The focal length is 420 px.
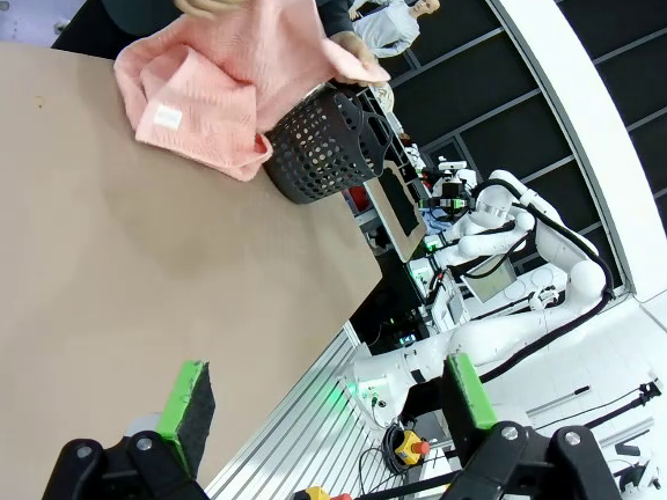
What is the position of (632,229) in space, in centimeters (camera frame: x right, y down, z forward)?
(342.1, -23.3, 395.1)

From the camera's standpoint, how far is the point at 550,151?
170.22 inches

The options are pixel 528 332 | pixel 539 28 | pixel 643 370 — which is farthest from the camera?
pixel 539 28

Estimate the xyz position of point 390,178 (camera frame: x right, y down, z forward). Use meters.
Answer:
(0.364, -0.451, 2.624)

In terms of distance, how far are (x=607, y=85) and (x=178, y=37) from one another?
187.27 inches

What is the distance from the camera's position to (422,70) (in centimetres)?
458.8

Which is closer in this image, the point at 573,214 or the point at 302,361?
the point at 302,361

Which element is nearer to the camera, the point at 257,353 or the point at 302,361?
the point at 257,353

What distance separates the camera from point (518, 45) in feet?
13.421

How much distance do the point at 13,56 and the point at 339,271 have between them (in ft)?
2.627

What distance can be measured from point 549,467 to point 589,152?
4906 millimetres

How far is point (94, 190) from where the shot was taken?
441mm

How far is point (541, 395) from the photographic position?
3594 mm

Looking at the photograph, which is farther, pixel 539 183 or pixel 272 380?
pixel 539 183

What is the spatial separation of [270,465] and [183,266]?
427 millimetres

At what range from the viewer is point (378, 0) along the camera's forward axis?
2938 millimetres

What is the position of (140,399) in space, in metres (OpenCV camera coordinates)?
(-0.198, 0.155, 0.383)

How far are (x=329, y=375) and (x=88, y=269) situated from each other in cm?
75.4

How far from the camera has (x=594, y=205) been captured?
4276mm

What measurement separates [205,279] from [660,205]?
5066 millimetres

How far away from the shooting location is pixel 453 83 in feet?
14.829

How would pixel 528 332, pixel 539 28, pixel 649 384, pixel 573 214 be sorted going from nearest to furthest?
pixel 649 384, pixel 528 332, pixel 539 28, pixel 573 214

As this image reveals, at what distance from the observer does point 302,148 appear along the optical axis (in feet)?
2.780
